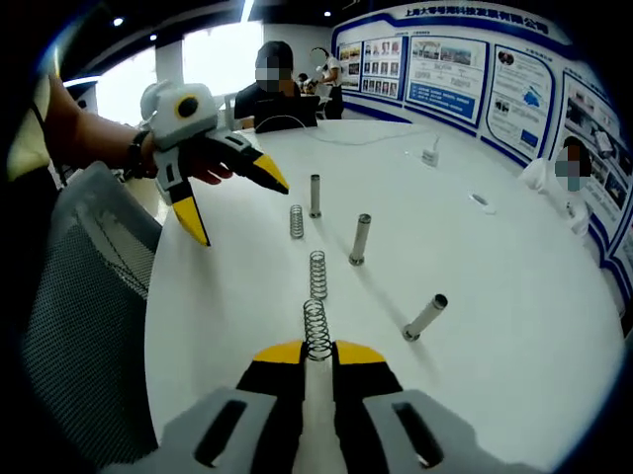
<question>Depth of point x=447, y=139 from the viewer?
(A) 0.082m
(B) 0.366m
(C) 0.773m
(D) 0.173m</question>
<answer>C</answer>
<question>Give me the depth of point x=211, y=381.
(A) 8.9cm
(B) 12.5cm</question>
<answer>B</answer>
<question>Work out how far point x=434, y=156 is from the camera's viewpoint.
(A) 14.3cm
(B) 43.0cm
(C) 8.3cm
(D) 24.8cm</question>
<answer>B</answer>
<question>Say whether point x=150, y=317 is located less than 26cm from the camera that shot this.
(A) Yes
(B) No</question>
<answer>A</answer>
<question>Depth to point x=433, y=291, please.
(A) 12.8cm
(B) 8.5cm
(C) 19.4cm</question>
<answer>C</answer>
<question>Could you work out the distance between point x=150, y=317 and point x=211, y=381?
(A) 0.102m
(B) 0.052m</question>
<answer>A</answer>
